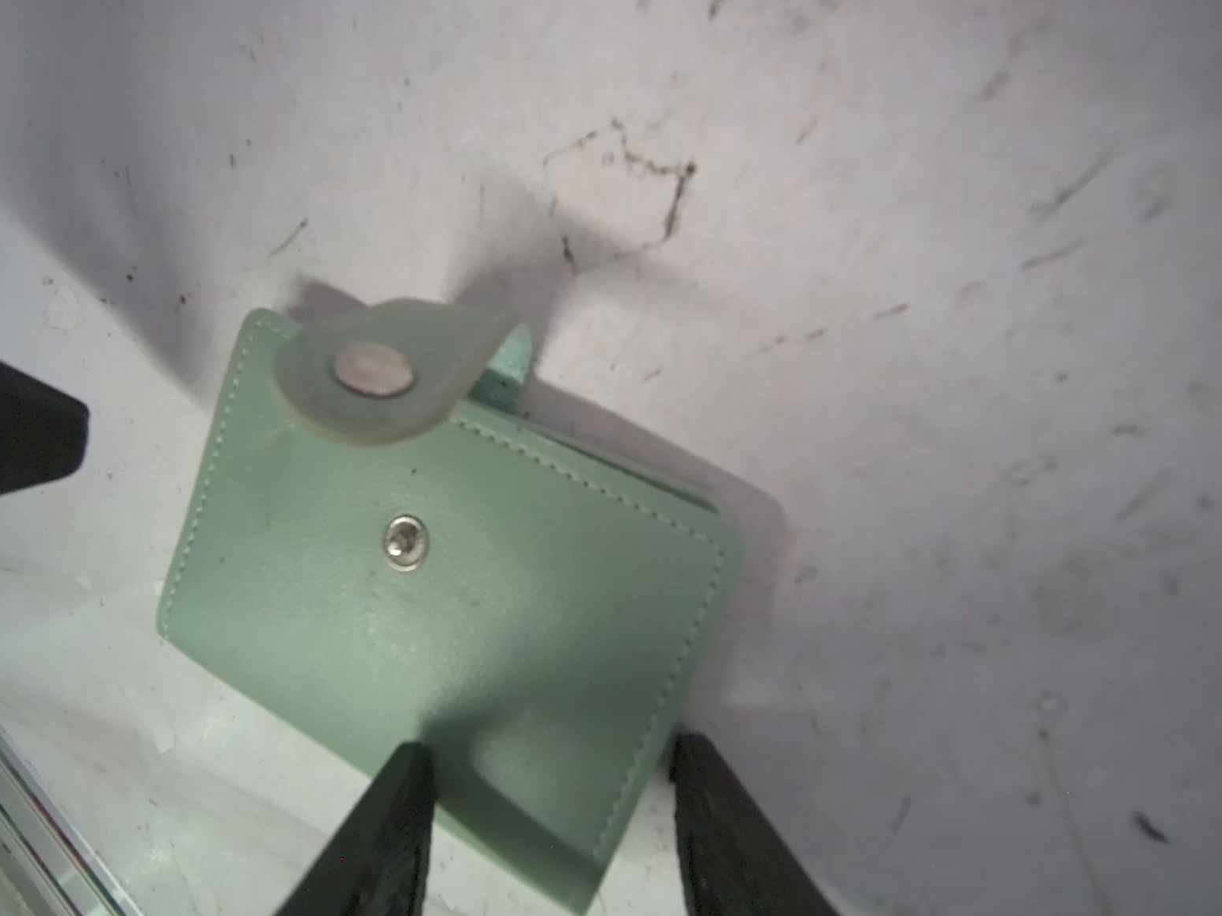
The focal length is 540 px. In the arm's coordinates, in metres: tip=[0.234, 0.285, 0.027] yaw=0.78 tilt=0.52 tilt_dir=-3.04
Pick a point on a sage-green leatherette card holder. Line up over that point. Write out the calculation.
Sage-green leatherette card holder: pixel (521, 651)
Going straight down, the gripper lands at: (549, 769)
Error right in the image ≈ -0.004 m
Error up in the image ≈ 0.021 m
Image right, in the arm's axes = (cos(yaw), sin(yaw)) = (cos(0.78), sin(0.78)) = (0.711, 0.703)
Image up, in the arm's axes = (-sin(yaw), cos(yaw)) = (-0.703, 0.711)
Move = error right × image right + error up × image up = -0.004 × (0.711, 0.703) + 0.021 × (-0.703, 0.711) = (-0.018, 0.012) m
Goal = tip + move = (0.234, 0.285) + (-0.018, 0.012) = (0.216, 0.297) m
Length of the move = √((-0.018)² + 0.012²) = 0.022 m
Lined up to begin with (within 0.02 m)? 0.022 ≥ 0.02, so no
